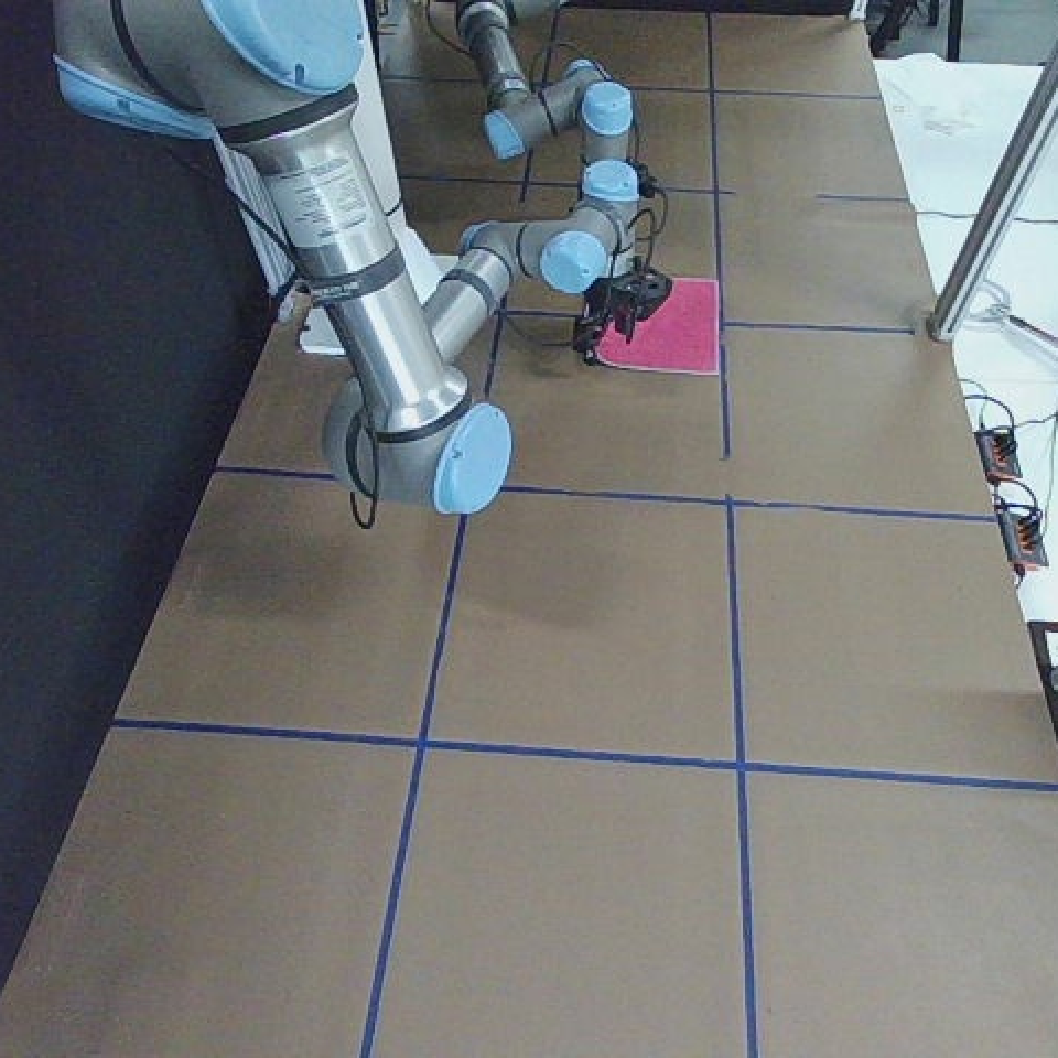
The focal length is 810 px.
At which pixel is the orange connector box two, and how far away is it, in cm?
(1019, 523), 129.2 cm
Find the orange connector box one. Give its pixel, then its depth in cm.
(999, 450), 137.3 cm
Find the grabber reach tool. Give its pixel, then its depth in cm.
(988, 303), 162.8 cm
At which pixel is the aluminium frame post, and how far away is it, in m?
(984, 241), 1.262 m
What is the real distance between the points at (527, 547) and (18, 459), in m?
0.64
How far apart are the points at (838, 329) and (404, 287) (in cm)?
96.0
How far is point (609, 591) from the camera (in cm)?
114.8
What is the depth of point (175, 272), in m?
1.27
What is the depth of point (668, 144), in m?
1.79
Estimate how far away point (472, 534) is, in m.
1.20
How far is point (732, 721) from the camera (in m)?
1.04
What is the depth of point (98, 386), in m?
1.09
